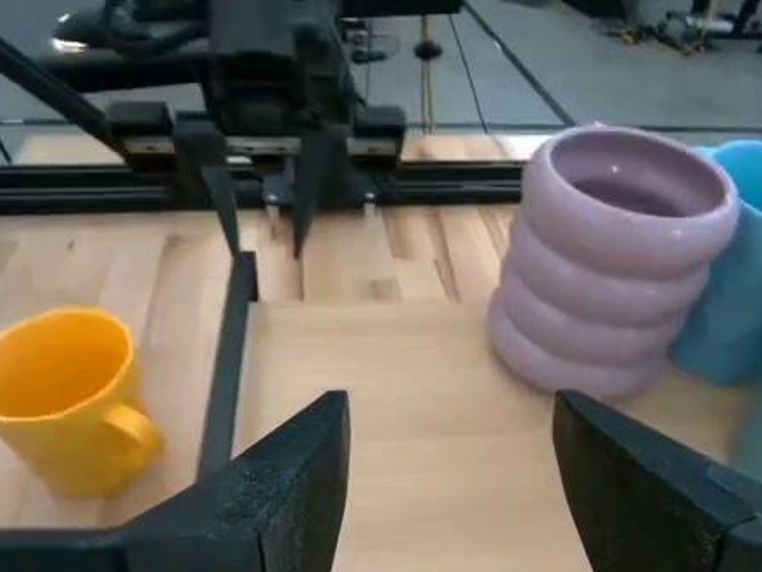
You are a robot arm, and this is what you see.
(1) Which way should the camera turn, left or right, for the orange mug to leave the frame before whatever is at the centre of the current view does?
Solution: Right.
(2) To move the orange mug off the picture by the shortest route, should it be slid left or right?
Solution: Left.
